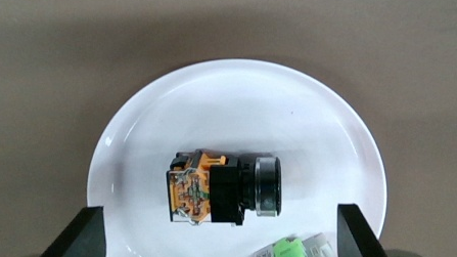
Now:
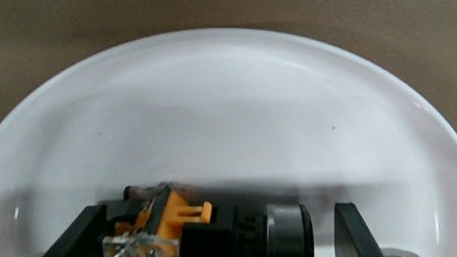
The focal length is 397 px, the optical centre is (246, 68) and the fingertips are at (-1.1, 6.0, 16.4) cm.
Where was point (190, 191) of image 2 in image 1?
[213, 152]
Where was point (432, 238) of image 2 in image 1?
[352, 175]
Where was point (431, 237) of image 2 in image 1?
[352, 175]
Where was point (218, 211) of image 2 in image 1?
[229, 160]
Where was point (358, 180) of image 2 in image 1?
[307, 142]
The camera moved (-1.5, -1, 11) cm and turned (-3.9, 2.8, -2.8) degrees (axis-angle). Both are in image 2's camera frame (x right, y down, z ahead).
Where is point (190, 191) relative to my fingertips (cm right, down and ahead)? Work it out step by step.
In image 1: (213, 152)
Lens distortion: small
With the camera's turn undone = (213, 152) rotated by (3.9, -2.8, 2.8) degrees = (190, 122)
Parallax in y = 122 - 191 = -69 px
Pixels from centre = 122 - 68 = 54 px
Depth = (focal length * move down - pixels from centre * move ahead) / parallax = (397 * (-1) - 54 * 11) / (-69) = (-397 - 594) / (-69) = -991 / (-69) = 14.4 cm
Right of the camera = (x - centre x) * depth / focal length = (190 - 246) * 14.4 / 397 = -2.0 cm
Down from the camera = (y - centre y) * depth / focal length = (191 - 68) * 14.4 / 397 = 4.5 cm
From the fingertips = (right, down, depth) - fingertips = (-2.0, 4.5, 14.4) - (-1.1, 6.0, 16.4) = (-0.9, -1.5, -2.0) cm
Between the fingers? maybe
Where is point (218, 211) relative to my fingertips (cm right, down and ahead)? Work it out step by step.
In image 1: (229, 160)
Lens distortion: small
With the camera's turn undone = (229, 160) rotated by (3.9, -2.8, 2.8) degrees = (206, 131)
Parallax in y = 131 - 211 = -80 px
Pixels from centre = 131 - 68 = 63 px
Depth = (focal length * move down - pixels from centre * move ahead) / parallax = (397 * (-1) - 63 * 11) / (-80) = (-397 - 693) / (-80) = -1090 / (-80) = 13.6 cm
Right of the camera = (x - centre x) * depth / focal length = (218 - 246) * 13.6 / 397 = -1.0 cm
Down from the camera = (y - centre y) * depth / focal length = (211 - 68) * 13.6 / 397 = 4.9 cm
From the fingertips = (right, down, depth) - fingertips = (-1.0, 4.9, 13.6) - (-1.1, 6.0, 16.4) = (0.1, -1.1, -2.8) cm
Between the fingers? maybe
